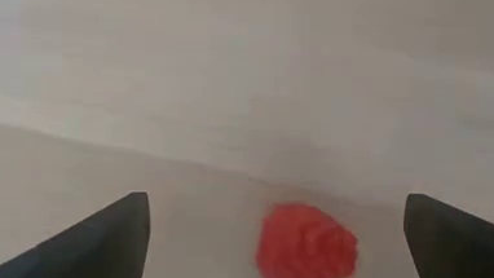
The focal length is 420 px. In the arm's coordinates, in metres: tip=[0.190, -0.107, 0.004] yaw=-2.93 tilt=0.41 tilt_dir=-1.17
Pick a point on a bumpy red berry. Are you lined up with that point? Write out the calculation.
Bumpy red berry: at (307, 246)
Going straight down, the gripper lands at: (286, 205)
Error right in the image ≈ 0.006 m
Error up in the image ≈ -0.011 m
Image right, in the arm's axes = (cos(yaw), sin(yaw)) = (cos(-2.93), sin(-2.93)) = (-0.978, -0.210)
Image up, in the arm's axes = (-sin(yaw), cos(yaw)) = (0.210, -0.978)
Move = error right × image right + error up × image up = 0.006 × (-0.978, -0.210) + (-0.011) × (0.210, -0.978) = (-0.008, 0.009) m
New position = tip + move = (0.190, -0.107) + (-0.008, 0.009) = (0.182, -0.098) m
Distance to move = √((-0.008)² + 0.009²) = 0.012 m
Lined up (within 0.02 m)? 0.012 < 0.02, so yes
